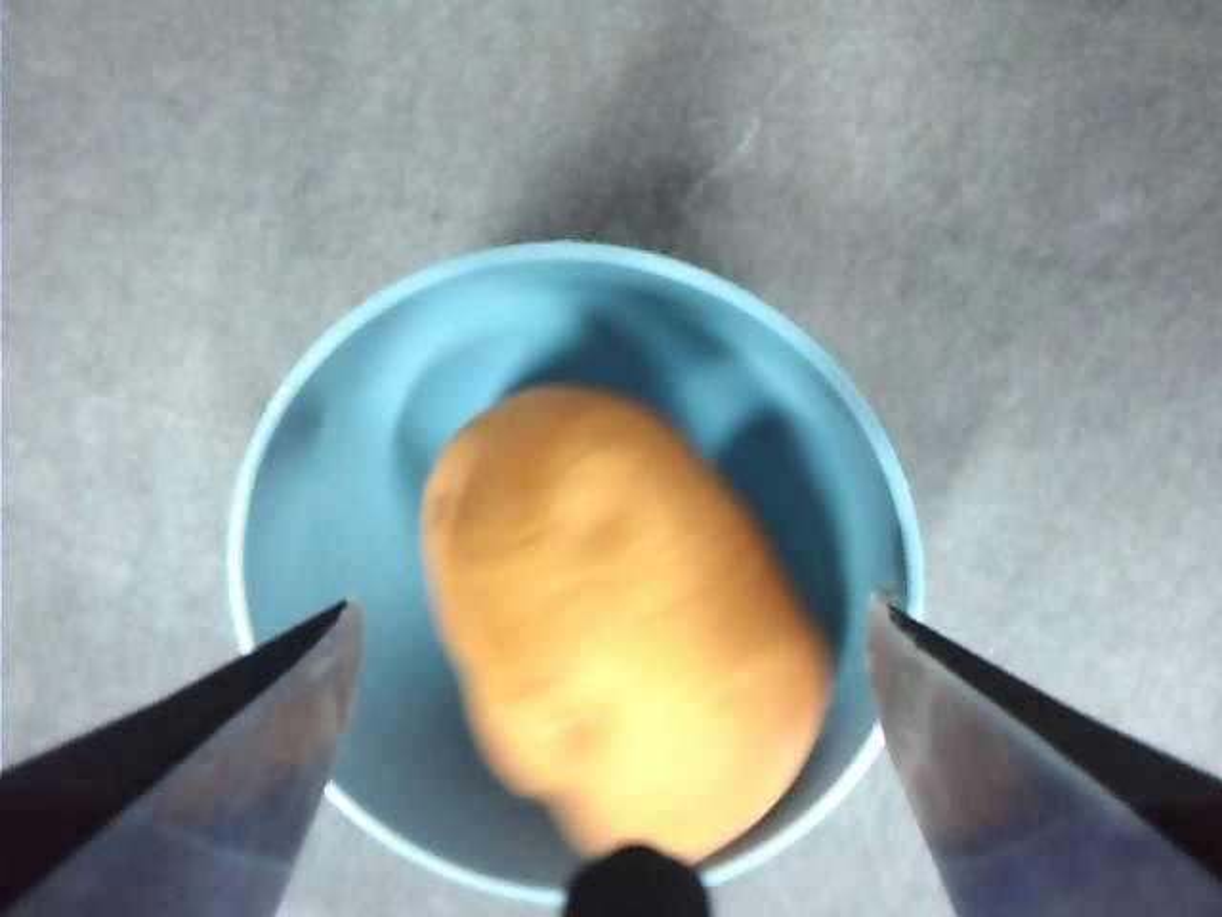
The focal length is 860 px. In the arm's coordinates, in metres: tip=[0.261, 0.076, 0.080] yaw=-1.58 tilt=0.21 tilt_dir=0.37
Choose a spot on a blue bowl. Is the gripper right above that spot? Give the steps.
Blue bowl: pixel (482, 325)
Going straight down, the gripper lands at: (632, 586)
Error right in the picture ≈ -0.032 m
Error up in the picture ≈ 0.044 m
Picture right, in the arm's axes = (cos(yaw), sin(yaw)) = (cos(-1.58), sin(-1.58)) = (-0.009, -1.000)
Picture up, in the arm's axes = (-sin(yaw), cos(yaw)) = (1.000, -0.009)
Move = error right · picture right + error up · picture up = -0.032 · (-0.009, -1.000) + 0.044 · (1.000, -0.009) = (0.044, 0.032) m
New position = tip + move = (0.261, 0.076) + (0.044, 0.032) = (0.305, 0.108) m
Length of the move = √(0.044² + 0.032²) = 0.054 m
Lined up (within 0.02 m)? 0.054 ≥ 0.02, so no
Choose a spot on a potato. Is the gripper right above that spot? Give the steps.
Potato: pixel (642, 663)
Going straight down, the gripper lands at: (632, 586)
Error right in the picture ≈ 0.002 m
Error up in the picture ≈ -0.014 m
Picture right, in the arm's axes = (cos(yaw), sin(yaw)) = (cos(-1.58), sin(-1.58)) = (-0.009, -1.000)
Picture up, in the arm's axes = (-sin(yaw), cos(yaw)) = (1.000, -0.009)
Move = error right · picture right + error up · picture up = 0.002 · (-0.009, -1.000) + (-0.014) · (1.000, -0.009) = (-0.014, -0.002) m
New position = tip + move = (0.261, 0.076) + (-0.014, -0.002) = (0.247, 0.074) m
Length of the move = √((-0.014)² + (-0.002)²) = 0.014 m
Lined up (within 0.02 m)? 0.014 < 0.02, so yes
